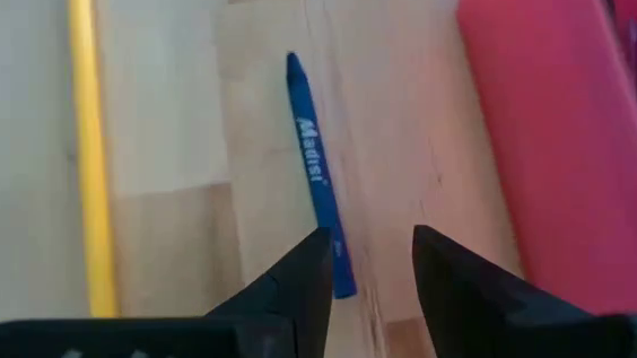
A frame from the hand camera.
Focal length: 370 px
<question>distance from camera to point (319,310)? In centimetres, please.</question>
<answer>~7.8 cm</answer>
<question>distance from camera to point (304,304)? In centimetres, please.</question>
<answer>~6.4 cm</answer>
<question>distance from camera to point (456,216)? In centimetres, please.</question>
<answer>~12.4 cm</answer>
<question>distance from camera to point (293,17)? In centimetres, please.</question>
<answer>~13.8 cm</answer>
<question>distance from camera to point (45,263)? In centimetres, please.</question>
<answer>~12.4 cm</answer>
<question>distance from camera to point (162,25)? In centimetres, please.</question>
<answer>~13.8 cm</answer>
